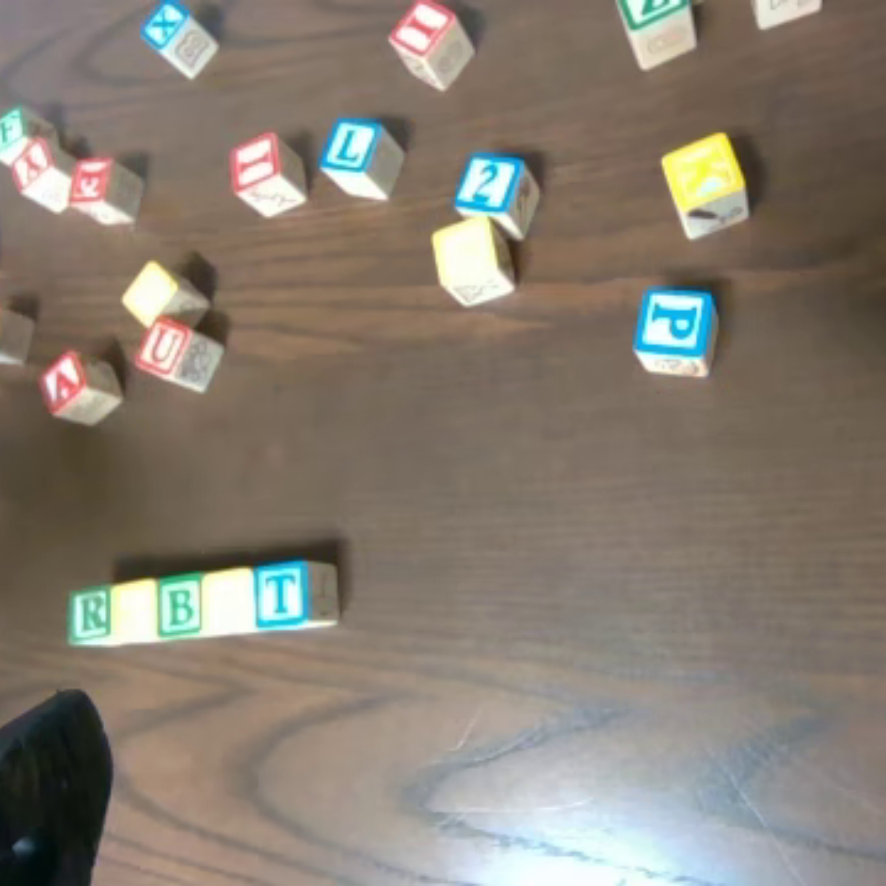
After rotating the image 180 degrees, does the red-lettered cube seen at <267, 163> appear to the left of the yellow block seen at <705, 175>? no
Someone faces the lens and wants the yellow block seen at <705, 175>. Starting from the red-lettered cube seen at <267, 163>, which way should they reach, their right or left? left
